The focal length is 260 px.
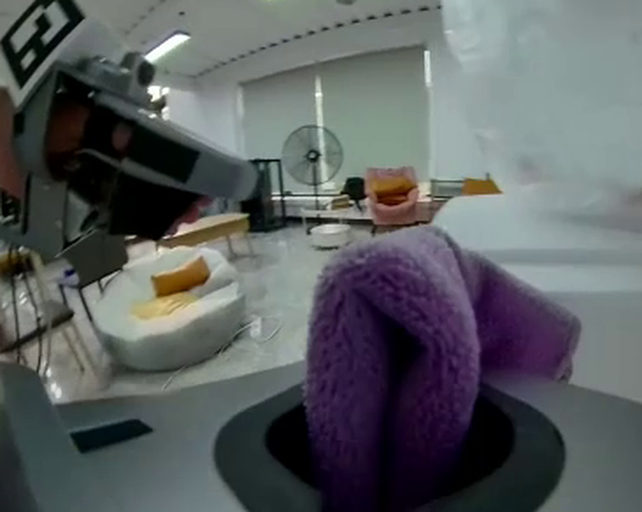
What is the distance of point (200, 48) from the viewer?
3447 millimetres

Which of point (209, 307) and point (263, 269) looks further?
point (263, 269)

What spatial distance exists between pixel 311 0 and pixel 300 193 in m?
2.826

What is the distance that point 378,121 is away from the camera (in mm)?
3384

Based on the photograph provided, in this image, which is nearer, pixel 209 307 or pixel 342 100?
pixel 209 307

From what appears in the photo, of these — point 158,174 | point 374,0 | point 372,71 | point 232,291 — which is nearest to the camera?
point 158,174

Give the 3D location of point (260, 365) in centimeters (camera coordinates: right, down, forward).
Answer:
(-31.1, 53.7, 132.8)

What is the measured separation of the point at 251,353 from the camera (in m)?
1.424

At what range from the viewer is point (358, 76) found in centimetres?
330.4

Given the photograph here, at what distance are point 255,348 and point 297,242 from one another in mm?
1961

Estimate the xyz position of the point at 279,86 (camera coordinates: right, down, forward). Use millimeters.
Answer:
(-829, -2769, 4013)

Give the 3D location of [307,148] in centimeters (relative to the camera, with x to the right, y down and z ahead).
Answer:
(-22.3, -142.9, 343.3)

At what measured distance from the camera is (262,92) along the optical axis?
13.842 ft

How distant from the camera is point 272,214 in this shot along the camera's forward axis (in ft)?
14.154

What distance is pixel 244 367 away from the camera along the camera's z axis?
1.322m

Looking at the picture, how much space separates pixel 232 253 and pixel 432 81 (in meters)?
3.213

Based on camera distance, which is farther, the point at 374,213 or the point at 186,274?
the point at 374,213

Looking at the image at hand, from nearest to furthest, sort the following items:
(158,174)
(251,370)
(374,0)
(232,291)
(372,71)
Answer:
(158,174) < (251,370) < (232,291) < (374,0) < (372,71)

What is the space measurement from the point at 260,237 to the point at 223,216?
876mm

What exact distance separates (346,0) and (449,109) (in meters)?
1.761

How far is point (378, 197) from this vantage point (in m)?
2.930

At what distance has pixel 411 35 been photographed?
8.545 feet

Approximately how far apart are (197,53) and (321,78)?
2.150m
